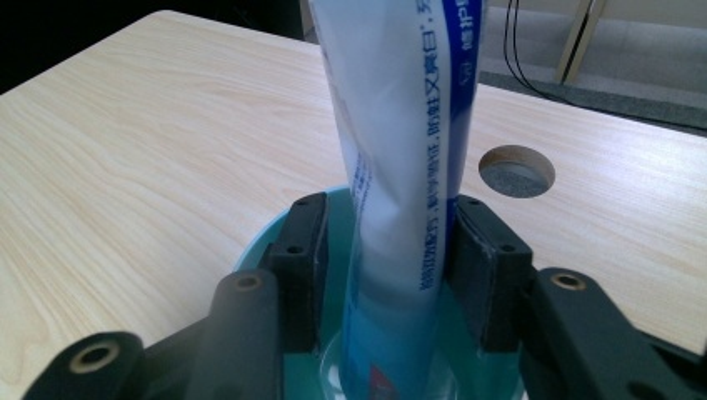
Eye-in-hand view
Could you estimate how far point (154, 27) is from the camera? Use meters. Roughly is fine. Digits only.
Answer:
0.49
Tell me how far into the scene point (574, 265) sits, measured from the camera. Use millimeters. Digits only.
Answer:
202
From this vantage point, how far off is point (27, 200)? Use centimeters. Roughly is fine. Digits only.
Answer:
30
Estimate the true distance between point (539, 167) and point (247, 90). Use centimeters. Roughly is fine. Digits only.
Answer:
27
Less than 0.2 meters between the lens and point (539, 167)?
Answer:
no
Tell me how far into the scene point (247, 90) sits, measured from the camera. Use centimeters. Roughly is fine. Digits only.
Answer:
36
